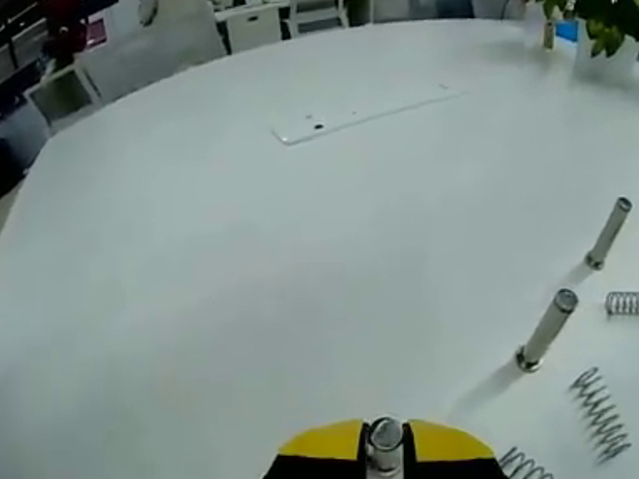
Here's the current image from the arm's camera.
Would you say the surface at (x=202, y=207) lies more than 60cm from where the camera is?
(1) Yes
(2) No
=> 2
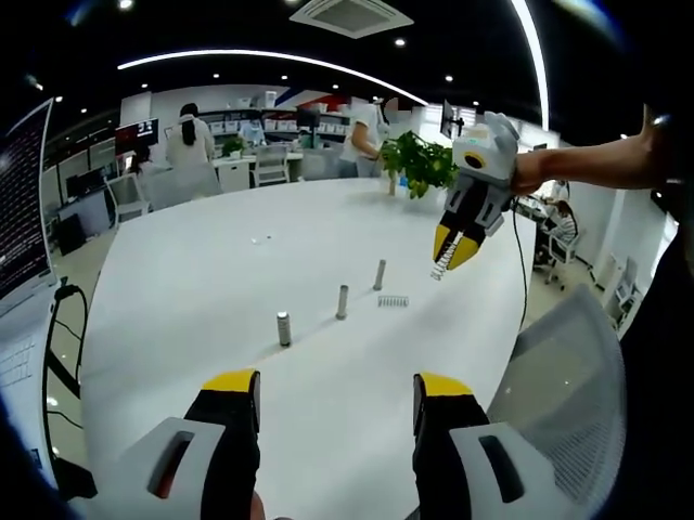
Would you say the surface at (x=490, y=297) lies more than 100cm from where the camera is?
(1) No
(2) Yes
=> 1
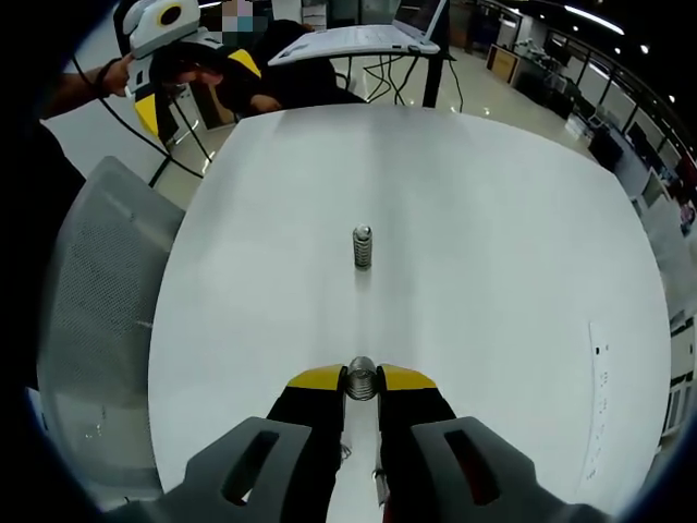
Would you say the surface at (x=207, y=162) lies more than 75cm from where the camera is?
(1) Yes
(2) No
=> 1
